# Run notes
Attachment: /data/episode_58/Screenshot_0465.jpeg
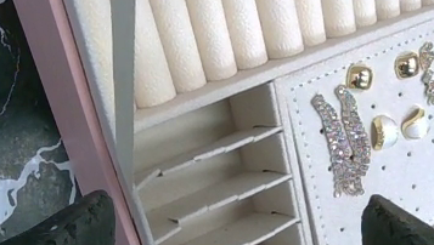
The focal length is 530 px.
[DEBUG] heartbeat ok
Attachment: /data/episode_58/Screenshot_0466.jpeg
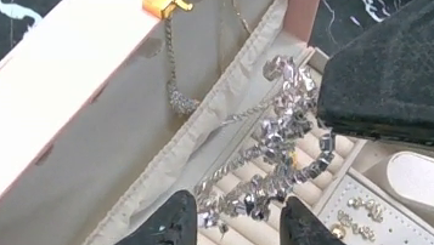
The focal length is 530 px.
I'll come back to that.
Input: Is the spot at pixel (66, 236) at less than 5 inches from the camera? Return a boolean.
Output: false
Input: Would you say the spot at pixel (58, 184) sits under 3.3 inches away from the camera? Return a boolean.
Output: false
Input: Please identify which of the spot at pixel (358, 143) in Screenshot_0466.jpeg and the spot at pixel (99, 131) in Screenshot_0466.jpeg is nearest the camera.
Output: the spot at pixel (99, 131) in Screenshot_0466.jpeg
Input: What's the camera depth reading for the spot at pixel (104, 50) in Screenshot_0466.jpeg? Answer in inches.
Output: about 5.7 inches
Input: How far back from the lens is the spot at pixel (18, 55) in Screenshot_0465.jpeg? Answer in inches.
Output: about 8.6 inches
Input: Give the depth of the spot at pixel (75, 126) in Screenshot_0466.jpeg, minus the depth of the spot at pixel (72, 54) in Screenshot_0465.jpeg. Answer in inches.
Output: 1.2 inches
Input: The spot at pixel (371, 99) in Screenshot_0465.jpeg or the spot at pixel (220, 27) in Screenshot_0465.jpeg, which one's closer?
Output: the spot at pixel (220, 27) in Screenshot_0465.jpeg
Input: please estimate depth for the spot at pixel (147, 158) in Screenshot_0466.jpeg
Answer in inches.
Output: about 10.5 inches
